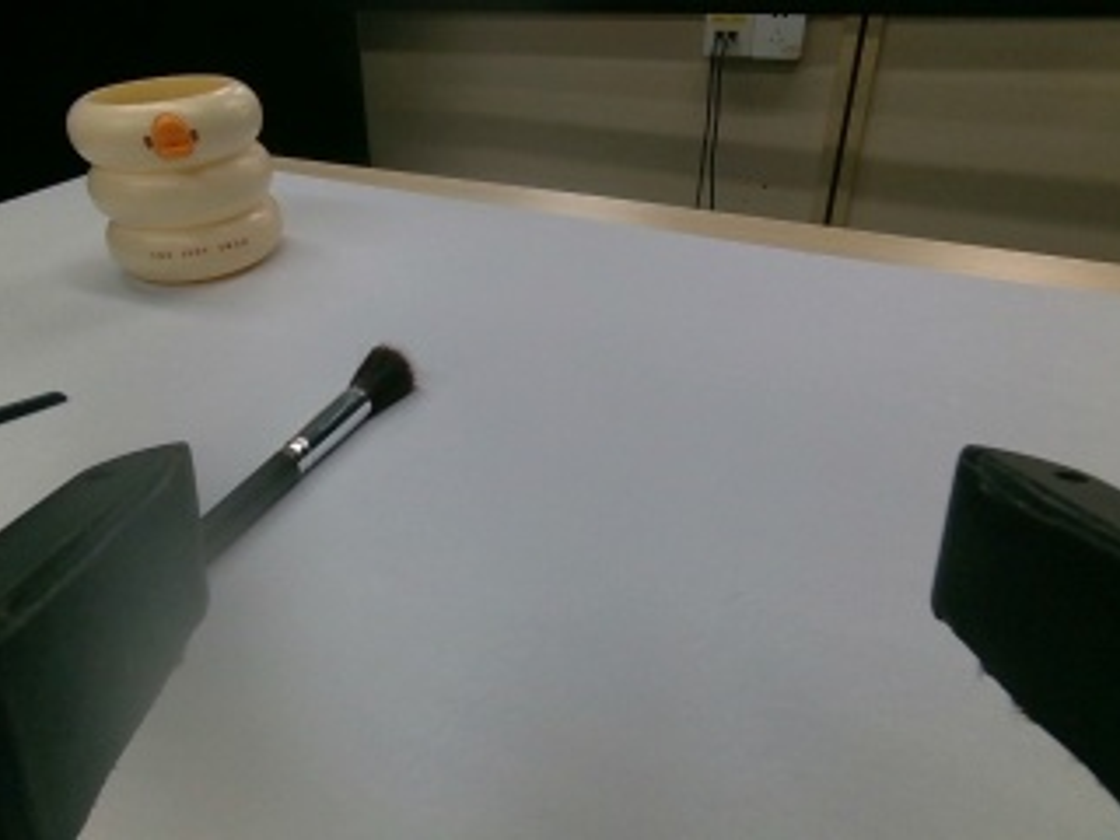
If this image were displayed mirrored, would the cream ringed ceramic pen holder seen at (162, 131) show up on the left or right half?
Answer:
right
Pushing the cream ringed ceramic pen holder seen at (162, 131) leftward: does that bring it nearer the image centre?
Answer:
no
